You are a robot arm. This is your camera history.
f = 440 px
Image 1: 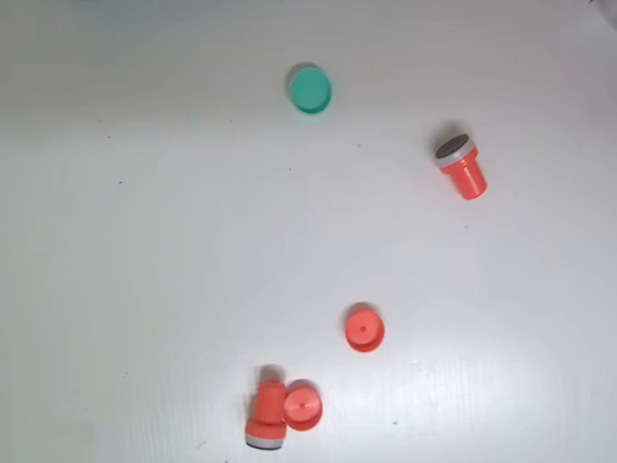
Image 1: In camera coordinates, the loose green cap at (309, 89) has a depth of 28.0 centimetres.
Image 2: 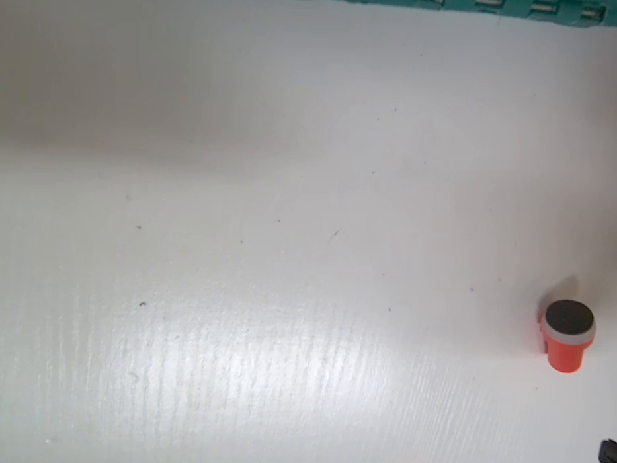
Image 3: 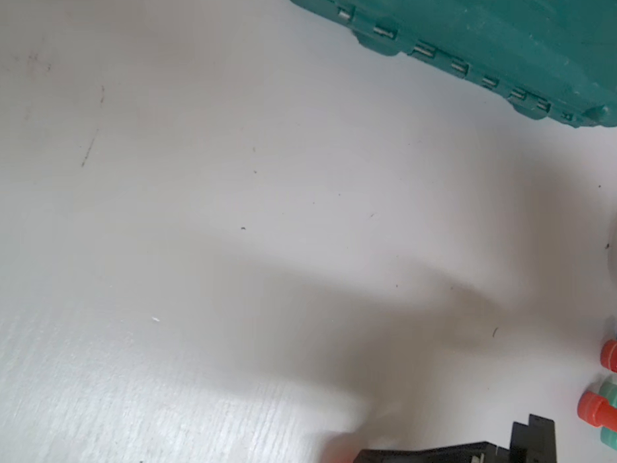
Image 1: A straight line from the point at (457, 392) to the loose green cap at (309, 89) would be 21.5 centimetres long.
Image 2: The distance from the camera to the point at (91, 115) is 14.0 centimetres.
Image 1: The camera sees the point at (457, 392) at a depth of 29.8 centimetres.
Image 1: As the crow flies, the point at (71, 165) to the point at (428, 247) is 22.6 centimetres.
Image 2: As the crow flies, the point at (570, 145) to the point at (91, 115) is 20.6 centimetres.
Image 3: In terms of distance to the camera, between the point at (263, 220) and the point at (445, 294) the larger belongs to the point at (445, 294).
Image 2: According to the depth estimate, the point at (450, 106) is 18.1 centimetres from the camera.
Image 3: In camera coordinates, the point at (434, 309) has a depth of 27.8 centimetres.
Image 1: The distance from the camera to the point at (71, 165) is 27.8 centimetres.
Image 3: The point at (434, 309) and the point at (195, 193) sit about 16.4 centimetres from each other.
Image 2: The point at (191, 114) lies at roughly 14.9 centimetres from the camera.
